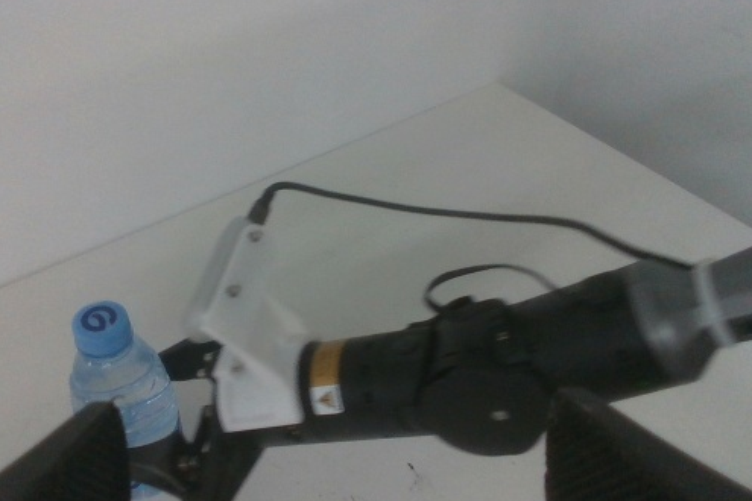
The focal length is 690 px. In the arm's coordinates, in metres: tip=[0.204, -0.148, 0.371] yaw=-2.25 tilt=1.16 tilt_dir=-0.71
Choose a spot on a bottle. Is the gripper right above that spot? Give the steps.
Bottle: pixel (125, 374)
Where the gripper would land: below the image
Error right in the image ≈ -0.101 m
Error up in the image ≈ 0.179 m
Image right, in the arm's axes = (cos(yaw), sin(yaw)) = (cos(-2.25), sin(-2.25)) = (-0.628, -0.778)
Image up, in the arm's axes = (-sin(yaw), cos(yaw)) = (0.778, -0.628)
Move = error right × image right + error up × image up = -0.101 × (-0.628, -0.778) + 0.179 × (0.778, -0.628) = (0.203, -0.034) m
Goal = tip + move = (0.204, -0.148) + (0.203, -0.034) = (0.407, -0.182) m
Length of the move = √(0.203² + (-0.034)²) = 0.206 m
Lined up (within 0.02 m)? 0.206 ≥ 0.02, so no
